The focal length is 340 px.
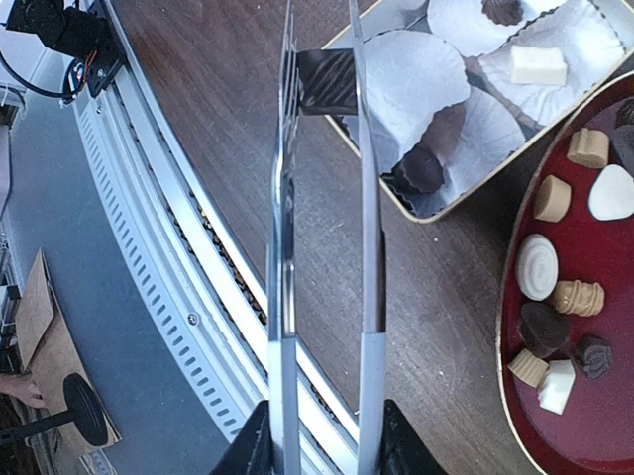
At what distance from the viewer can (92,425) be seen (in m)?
0.330

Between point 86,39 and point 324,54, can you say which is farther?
point 86,39

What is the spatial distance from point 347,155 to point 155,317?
23.1 cm

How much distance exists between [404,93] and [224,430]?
12.35 inches

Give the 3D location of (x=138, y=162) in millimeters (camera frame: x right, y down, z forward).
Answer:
(-185, -73, 299)

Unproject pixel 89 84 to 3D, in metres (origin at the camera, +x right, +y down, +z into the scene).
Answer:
(-0.298, -0.193, 0.330)

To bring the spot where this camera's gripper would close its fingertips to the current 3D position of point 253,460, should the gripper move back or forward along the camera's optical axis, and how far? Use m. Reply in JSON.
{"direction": "back", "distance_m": 0.031}

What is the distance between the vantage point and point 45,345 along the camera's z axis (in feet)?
1.325

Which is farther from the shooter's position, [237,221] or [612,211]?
[237,221]

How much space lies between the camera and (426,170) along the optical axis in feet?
0.587

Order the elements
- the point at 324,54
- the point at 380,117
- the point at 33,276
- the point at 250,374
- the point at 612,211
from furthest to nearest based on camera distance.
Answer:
the point at 33,276
the point at 250,374
the point at 380,117
the point at 612,211
the point at 324,54

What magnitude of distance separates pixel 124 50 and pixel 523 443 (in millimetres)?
529

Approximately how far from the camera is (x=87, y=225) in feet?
1.094

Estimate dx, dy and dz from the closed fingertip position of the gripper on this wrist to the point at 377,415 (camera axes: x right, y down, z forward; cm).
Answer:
(1.2, -1.1, -2.0)

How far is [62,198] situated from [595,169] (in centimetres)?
55.9

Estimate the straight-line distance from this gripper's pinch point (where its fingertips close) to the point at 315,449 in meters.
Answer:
0.186

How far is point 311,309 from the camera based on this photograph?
23.3 centimetres

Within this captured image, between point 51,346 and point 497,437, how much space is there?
23.48 inches

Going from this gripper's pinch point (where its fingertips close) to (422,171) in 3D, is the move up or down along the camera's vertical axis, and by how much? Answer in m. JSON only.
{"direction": "up", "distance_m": 0.090}

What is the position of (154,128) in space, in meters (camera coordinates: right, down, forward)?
(-0.165, -0.105, 0.291)

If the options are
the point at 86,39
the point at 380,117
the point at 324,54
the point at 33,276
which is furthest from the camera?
the point at 33,276

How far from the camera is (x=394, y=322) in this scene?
0.211m

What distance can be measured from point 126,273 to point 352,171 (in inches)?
9.87

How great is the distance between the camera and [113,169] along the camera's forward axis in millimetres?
311

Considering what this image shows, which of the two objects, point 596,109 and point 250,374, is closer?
point 596,109

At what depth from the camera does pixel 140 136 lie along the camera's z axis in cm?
29.8

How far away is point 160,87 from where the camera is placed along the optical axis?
0.289 m
